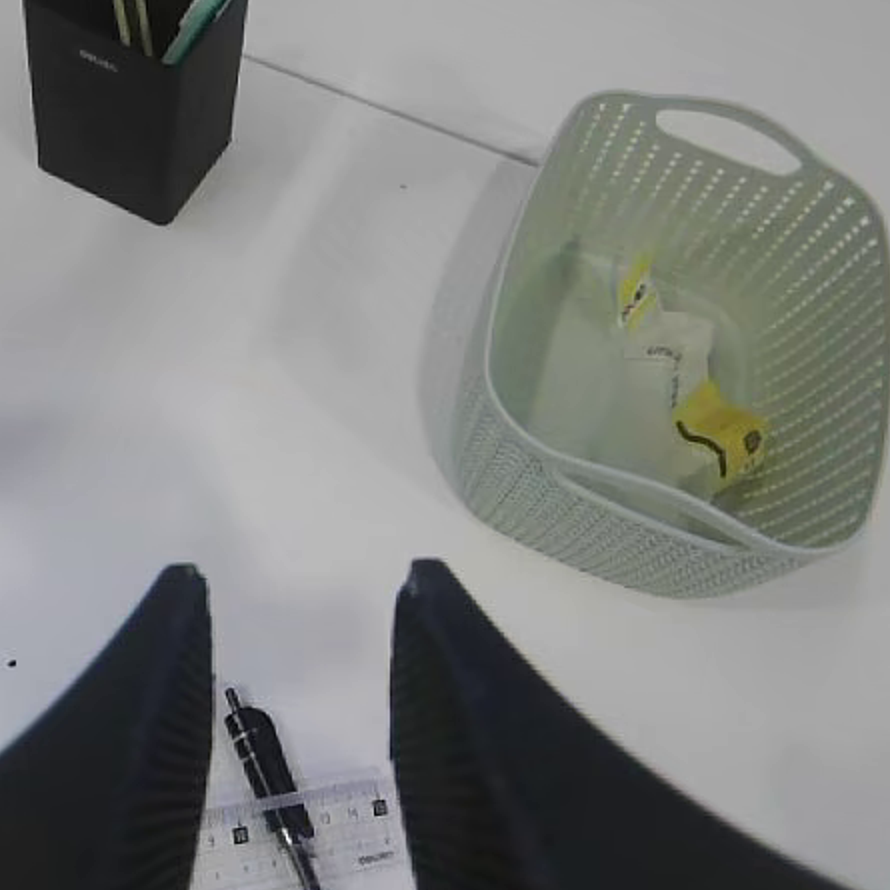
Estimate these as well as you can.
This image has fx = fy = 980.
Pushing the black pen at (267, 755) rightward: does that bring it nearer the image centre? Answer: Yes
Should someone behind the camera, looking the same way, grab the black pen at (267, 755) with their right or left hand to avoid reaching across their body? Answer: Left
